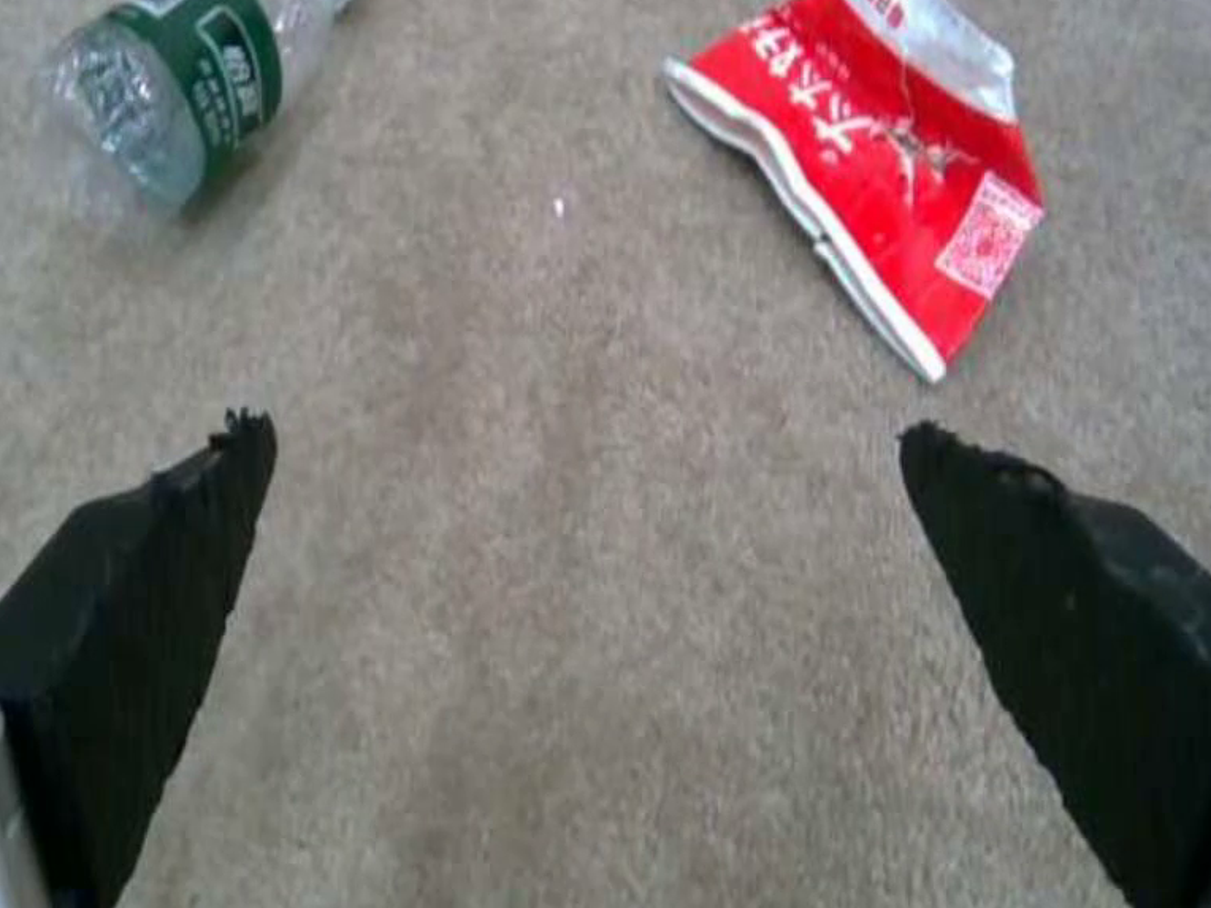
Find the depth of the red-and-white packet near <878, 152>. (in cm)

34.5 centimeters.

Estimate the actual length of the red-and-white packet near <878, 152>. (in cm)

14.8 centimeters.

